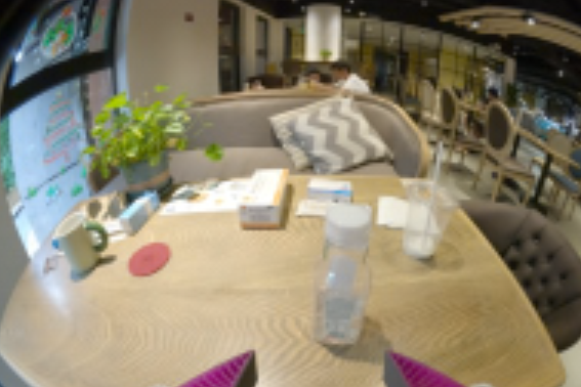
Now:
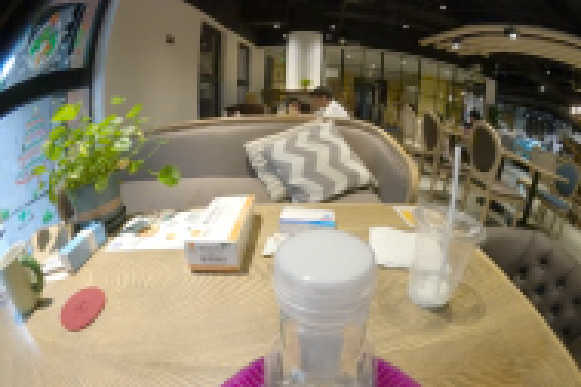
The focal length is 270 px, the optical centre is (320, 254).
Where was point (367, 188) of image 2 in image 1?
[383, 160]
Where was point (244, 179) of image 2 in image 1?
[269, 149]
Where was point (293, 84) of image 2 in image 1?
[312, 55]
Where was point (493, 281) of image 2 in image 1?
[474, 244]
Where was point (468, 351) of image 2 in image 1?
[444, 290]
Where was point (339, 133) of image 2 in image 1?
[358, 108]
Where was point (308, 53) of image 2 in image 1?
[327, 26]
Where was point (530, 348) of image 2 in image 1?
[497, 297]
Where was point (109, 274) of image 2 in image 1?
[169, 232]
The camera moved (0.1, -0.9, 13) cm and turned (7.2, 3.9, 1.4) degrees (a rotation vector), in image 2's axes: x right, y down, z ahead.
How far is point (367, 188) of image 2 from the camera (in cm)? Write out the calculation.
Match in image 1: (383, 160)
Lens distortion: small
Without the rotation = (383, 160) rotated by (-7.2, -3.9, -1.4) degrees = (360, 196)
Parallax in y = 196 - 188 = 8 px, too small to triangulate
Depth by eye ≈ 122.1 cm
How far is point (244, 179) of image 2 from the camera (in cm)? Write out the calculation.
Match in image 1: (269, 149)
Lens distortion: too large to triangulate
Depth by eye ≈ 130.4 cm
